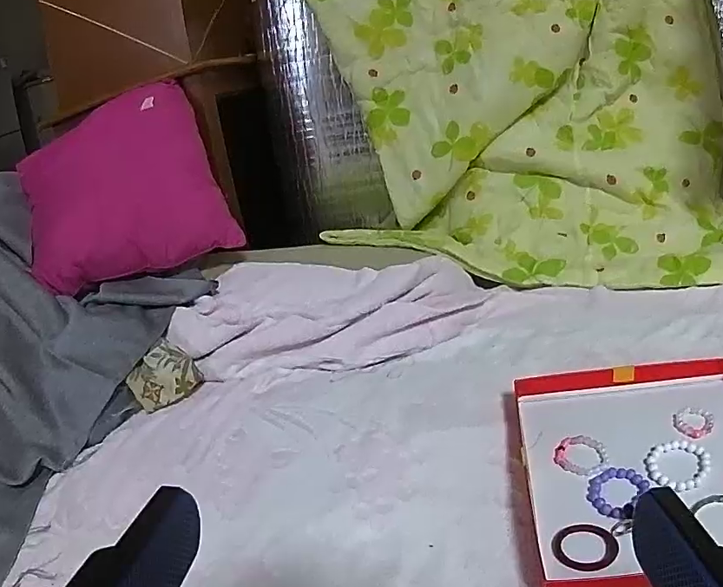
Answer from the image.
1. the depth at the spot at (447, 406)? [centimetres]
60 centimetres
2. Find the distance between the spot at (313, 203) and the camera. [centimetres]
124 centimetres
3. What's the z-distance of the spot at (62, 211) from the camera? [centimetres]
84 centimetres
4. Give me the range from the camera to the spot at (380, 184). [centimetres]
114 centimetres
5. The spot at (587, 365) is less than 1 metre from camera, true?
yes
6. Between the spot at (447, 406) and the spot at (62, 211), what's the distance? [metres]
0.74 metres
